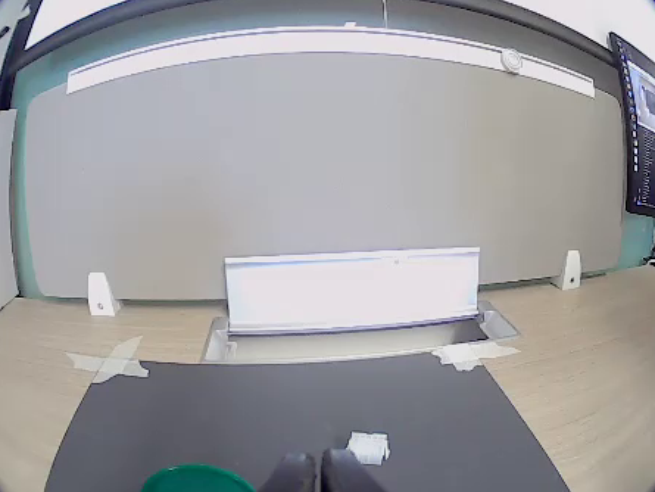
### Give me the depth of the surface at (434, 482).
It's 227 mm away.

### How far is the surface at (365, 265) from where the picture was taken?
Maybe 497 mm.

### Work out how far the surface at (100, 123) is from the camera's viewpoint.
Depth: 418 mm.

